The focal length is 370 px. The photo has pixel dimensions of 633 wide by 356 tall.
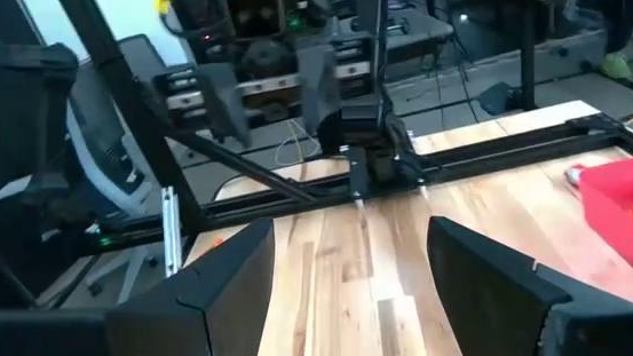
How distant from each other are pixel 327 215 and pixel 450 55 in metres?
3.237

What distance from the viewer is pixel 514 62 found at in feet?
10.473

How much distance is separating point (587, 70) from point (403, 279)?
10.060 ft

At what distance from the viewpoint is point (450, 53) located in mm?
3373

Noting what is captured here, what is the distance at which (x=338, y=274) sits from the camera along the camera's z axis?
1.675 ft

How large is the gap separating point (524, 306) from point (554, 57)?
3738 millimetres

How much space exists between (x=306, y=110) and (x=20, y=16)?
240.8 cm

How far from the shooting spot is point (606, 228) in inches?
16.45

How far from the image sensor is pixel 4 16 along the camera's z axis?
1869 mm

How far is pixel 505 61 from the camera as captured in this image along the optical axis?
10.740 ft

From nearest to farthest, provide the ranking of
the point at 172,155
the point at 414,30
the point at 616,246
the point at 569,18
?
the point at 616,246 → the point at 172,155 → the point at 414,30 → the point at 569,18

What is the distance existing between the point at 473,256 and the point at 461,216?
491mm

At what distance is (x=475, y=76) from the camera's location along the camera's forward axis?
316.6 cm

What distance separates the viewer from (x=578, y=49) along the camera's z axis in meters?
2.916

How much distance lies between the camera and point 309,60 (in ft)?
0.952

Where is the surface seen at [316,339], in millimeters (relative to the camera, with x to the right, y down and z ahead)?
(0, 186, 432)

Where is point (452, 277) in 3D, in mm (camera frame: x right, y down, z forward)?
(33, 24, 90)

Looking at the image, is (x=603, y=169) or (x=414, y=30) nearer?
(x=603, y=169)

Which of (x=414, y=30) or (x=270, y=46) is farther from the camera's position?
(x=414, y=30)

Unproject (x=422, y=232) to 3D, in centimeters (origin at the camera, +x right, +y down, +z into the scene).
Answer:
(15.3, 7.8, 53.1)

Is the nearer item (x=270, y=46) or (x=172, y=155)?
(x=270, y=46)

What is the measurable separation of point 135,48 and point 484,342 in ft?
11.266

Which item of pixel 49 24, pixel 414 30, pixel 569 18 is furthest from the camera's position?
pixel 569 18
